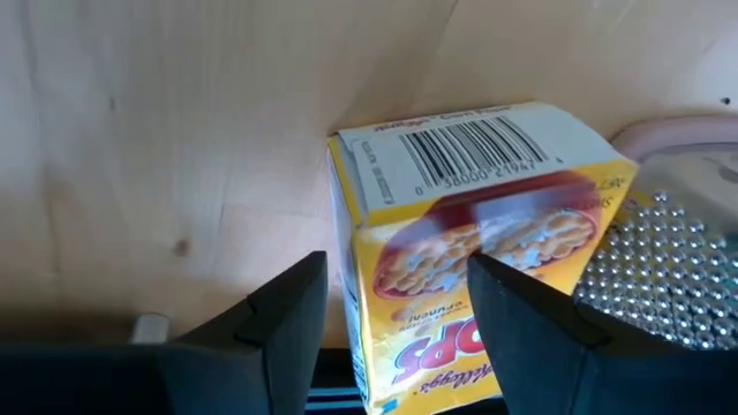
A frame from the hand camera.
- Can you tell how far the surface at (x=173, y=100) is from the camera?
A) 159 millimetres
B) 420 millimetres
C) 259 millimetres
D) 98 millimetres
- D)
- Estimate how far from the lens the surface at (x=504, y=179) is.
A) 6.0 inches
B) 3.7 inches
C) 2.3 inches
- B)
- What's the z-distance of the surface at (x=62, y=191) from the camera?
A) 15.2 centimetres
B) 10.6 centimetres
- B)
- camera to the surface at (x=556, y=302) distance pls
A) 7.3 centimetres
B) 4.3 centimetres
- A)
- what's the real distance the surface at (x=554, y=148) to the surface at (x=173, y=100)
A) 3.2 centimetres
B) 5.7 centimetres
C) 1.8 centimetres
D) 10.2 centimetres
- D)
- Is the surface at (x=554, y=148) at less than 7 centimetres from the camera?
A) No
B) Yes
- A)
